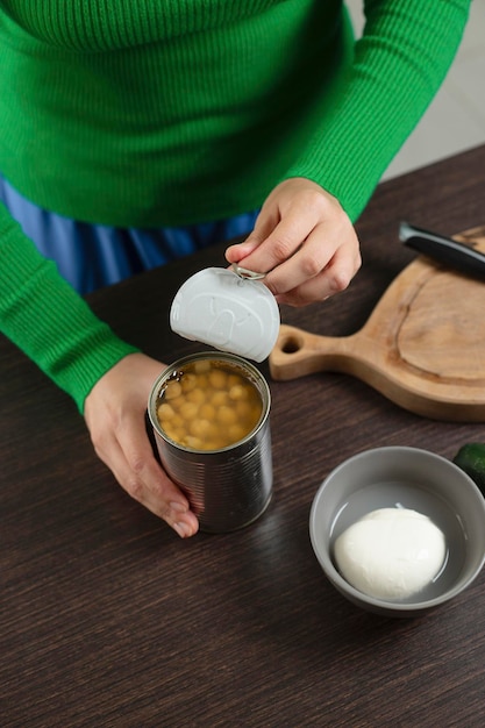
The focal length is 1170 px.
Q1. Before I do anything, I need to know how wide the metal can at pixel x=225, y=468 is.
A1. around 66 millimeters

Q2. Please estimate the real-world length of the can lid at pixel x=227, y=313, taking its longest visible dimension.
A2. around 63 millimeters

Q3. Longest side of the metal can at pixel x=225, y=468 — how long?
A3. around 110 millimeters

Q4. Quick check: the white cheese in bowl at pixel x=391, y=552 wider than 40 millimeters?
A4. yes

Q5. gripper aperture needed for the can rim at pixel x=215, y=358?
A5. around 77 millimeters

